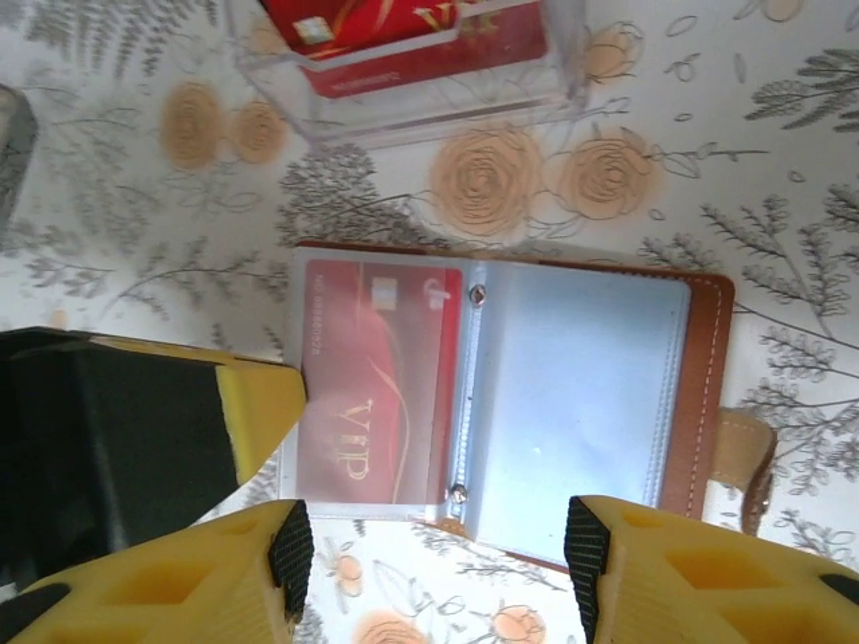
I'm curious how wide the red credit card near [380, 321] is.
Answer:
roughly 5cm
